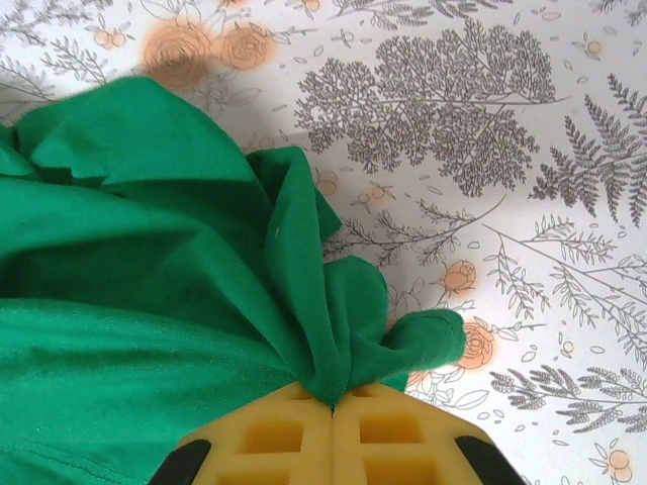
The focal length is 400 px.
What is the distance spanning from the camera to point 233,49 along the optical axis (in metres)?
0.237

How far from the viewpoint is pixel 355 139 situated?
23.3 centimetres

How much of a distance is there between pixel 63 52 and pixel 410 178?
0.736ft

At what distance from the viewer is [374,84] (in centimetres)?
23.5

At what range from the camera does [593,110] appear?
232 mm

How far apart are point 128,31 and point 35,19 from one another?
58 mm

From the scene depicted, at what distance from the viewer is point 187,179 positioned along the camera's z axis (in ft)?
0.627

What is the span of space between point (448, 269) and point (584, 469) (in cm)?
13.4

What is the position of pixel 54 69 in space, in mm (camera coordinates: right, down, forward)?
(-166, -105, 237)

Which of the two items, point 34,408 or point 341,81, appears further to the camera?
point 341,81

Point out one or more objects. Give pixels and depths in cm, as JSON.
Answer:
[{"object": "green inside-out t-shirt", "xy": [131, 273], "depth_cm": 18.3}, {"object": "table", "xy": [485, 131], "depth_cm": 23.2}]

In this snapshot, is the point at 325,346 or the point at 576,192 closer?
the point at 325,346

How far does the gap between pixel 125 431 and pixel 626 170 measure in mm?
296

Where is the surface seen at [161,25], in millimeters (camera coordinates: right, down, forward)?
(-101, -132, 239)

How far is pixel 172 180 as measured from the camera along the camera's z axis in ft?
0.627

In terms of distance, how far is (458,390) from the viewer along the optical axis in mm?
222

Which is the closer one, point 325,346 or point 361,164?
point 325,346

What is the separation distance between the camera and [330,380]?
0.084 m
